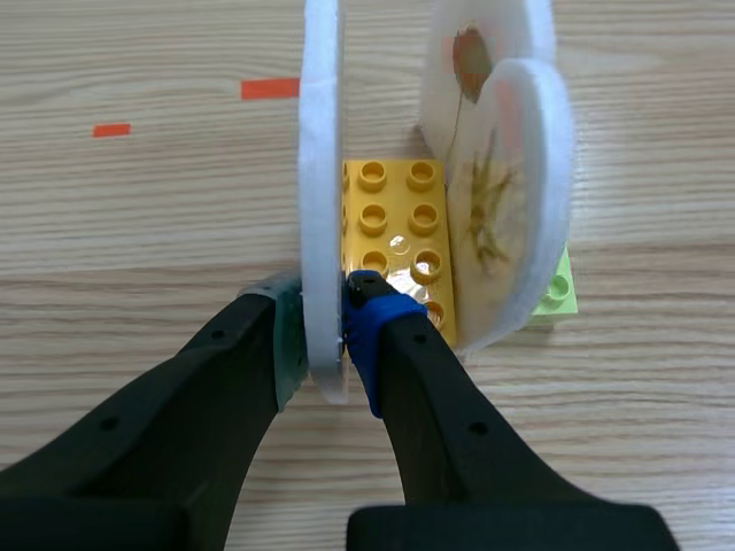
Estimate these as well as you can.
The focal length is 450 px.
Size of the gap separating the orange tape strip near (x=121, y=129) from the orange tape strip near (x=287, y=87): 4.7 cm
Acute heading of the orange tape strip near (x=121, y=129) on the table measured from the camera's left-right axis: 3 deg
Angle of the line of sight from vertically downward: 17 deg
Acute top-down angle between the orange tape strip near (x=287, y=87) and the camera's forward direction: 86 deg
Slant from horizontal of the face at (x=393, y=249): 3 deg
